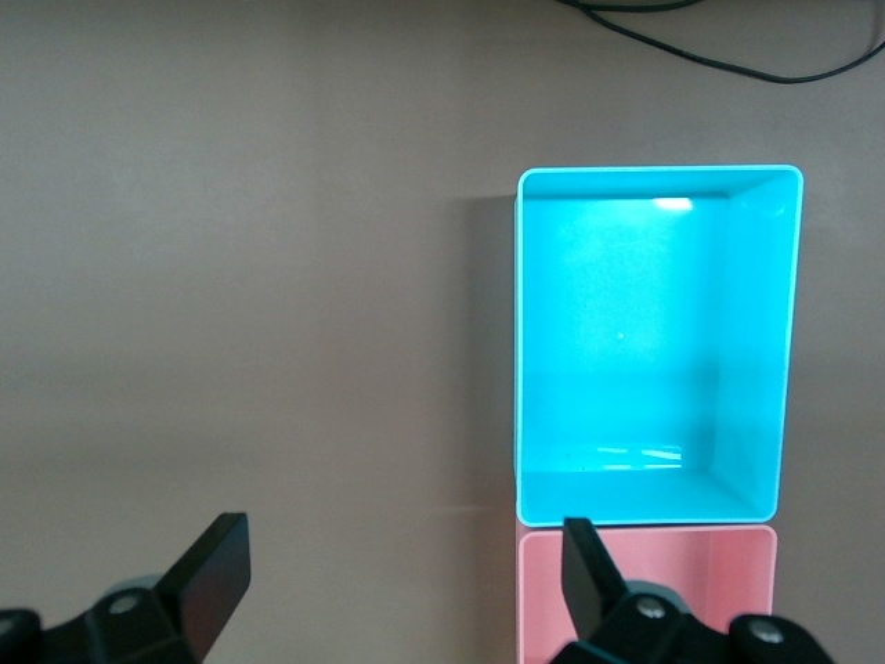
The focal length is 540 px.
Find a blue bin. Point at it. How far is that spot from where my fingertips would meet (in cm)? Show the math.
Where the fingertips would meet: pixel (410, 529), depth ~ 16.4 cm
Blue bin: pixel (656, 273), depth ~ 55.4 cm
Forward = object depth - fingertip depth = 55.4 - 16.4 = 39.0 cm
Right of the fingertips ~ 22.9 cm
Down from the fingertips ~ -12.3 cm
Distance = sqrt(forward**2 + right**2 + down**2) = sqrt(39.0**2 + 22.9**2 + (-12.3)**2) = 46.9 cm
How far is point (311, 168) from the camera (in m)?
0.542
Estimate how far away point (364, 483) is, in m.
0.586
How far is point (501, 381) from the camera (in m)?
0.570
